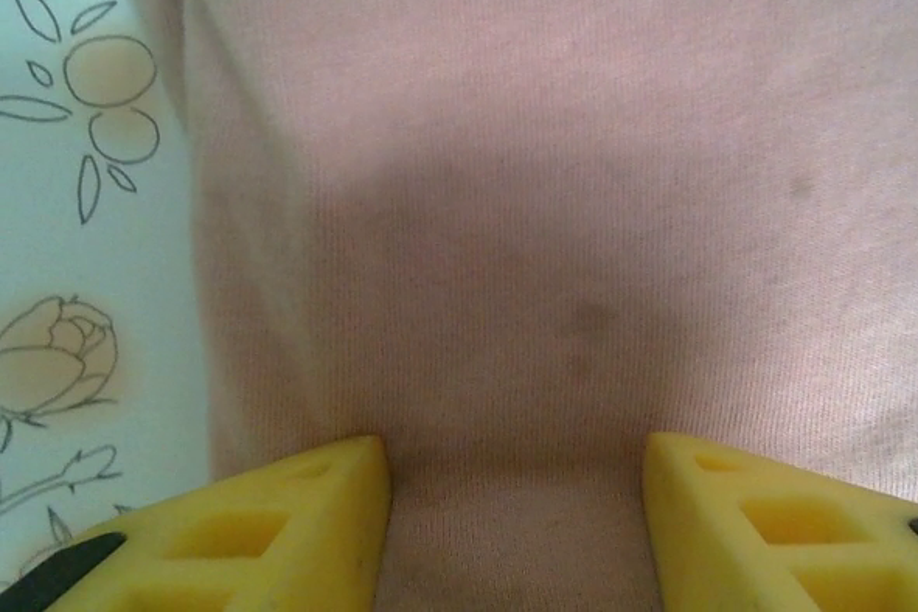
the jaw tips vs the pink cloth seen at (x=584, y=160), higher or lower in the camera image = lower
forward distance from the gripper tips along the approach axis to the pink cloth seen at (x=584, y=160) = 0.8 in
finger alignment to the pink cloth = 0.4 in to the right, then 1.6 in up
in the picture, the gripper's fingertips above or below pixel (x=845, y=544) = above
